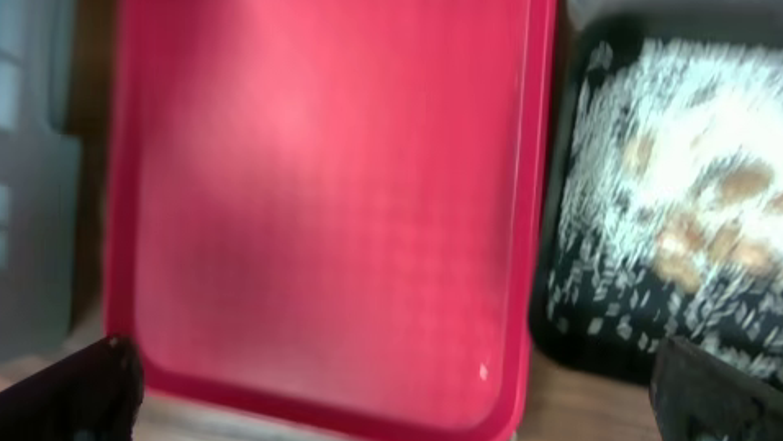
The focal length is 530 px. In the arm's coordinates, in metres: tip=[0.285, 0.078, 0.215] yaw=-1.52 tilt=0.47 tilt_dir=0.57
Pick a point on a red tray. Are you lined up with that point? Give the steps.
Red tray: at (333, 69)
Going straight down, the gripper lands at: (494, 216)
Error right in the picture ≈ -0.104 m
Error up in the picture ≈ 0.092 m
Picture right, in the arm's axes = (cos(yaw), sin(yaw)) = (cos(-1.52), sin(-1.52)) = (0.051, -0.999)
Picture up, in the arm's axes = (-sin(yaw), cos(yaw)) = (0.999, 0.051)
Move = error right · picture right + error up · picture up = -0.104 · (0.051, -0.999) + 0.092 · (0.999, 0.051) = (0.087, 0.109) m
Target = tip + move = (0.285, 0.078) + (0.087, 0.109) = (0.372, 0.187) m
Distance to move = √(0.087² + 0.109²) = 0.139 m
Lined up (within 0.02 m)? 0.139 ≥ 0.02, so no
